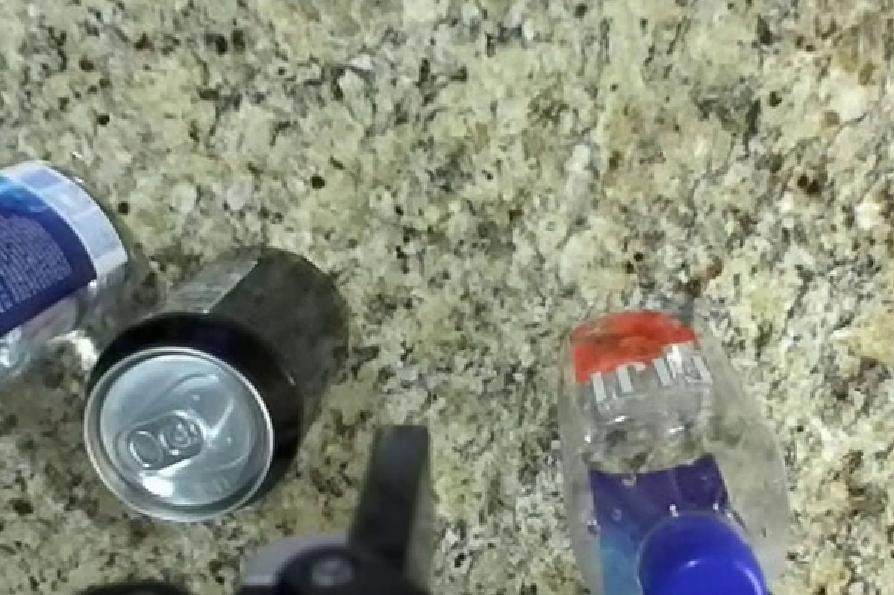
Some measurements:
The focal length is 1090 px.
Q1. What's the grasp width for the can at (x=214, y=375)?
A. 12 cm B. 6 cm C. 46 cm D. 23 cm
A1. B.

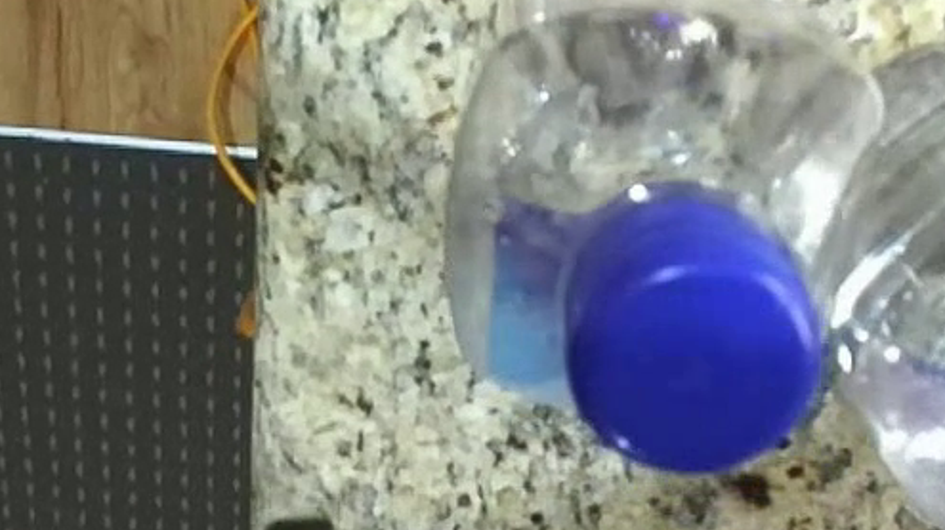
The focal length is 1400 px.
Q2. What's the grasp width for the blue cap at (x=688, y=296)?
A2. 3 cm

